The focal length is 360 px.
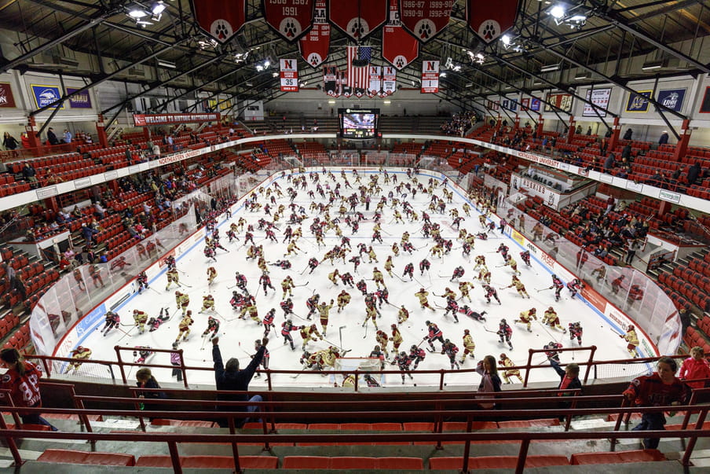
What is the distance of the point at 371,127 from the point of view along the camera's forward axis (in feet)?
120

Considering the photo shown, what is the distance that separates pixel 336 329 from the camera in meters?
11.5

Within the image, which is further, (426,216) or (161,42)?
(426,216)

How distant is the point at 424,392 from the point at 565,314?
9811 mm

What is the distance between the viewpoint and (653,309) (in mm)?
9766

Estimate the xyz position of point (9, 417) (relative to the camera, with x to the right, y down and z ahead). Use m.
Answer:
(-4.41, 2.30, 4.61)

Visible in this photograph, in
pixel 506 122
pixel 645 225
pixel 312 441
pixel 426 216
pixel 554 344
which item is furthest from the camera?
pixel 506 122

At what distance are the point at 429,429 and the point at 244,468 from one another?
108 inches

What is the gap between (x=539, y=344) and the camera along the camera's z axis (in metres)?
10.7

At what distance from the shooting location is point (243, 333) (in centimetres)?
1123

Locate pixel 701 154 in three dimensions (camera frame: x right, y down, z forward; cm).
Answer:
(1605, -382, 1673)

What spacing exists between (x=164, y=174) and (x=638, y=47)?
30.7m

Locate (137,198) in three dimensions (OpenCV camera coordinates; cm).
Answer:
(-1228, -218, 2045)

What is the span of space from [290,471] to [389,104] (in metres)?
48.8

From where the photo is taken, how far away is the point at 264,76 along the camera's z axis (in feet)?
129

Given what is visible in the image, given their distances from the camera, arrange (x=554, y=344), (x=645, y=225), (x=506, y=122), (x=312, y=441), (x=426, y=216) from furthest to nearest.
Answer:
(x=506, y=122), (x=426, y=216), (x=645, y=225), (x=554, y=344), (x=312, y=441)

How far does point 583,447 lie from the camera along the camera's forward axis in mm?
3760

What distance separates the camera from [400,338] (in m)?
9.87

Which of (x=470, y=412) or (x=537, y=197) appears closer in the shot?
(x=470, y=412)

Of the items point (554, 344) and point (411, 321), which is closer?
point (554, 344)

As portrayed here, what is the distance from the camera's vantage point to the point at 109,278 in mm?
12242

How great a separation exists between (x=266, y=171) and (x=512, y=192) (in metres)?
21.3

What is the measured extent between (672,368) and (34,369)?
7162 mm
